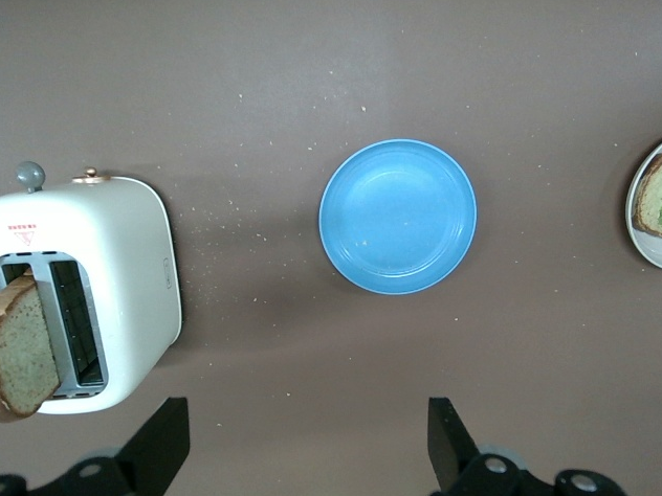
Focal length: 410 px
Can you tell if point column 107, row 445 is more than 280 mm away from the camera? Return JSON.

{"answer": true}

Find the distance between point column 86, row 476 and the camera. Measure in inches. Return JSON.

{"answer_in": 3.9}

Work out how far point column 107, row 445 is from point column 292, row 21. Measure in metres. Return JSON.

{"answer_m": 0.642}

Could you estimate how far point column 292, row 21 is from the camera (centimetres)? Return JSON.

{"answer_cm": 47.1}

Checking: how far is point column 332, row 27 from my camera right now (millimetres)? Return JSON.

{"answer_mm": 475}

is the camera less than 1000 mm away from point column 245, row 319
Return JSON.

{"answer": true}

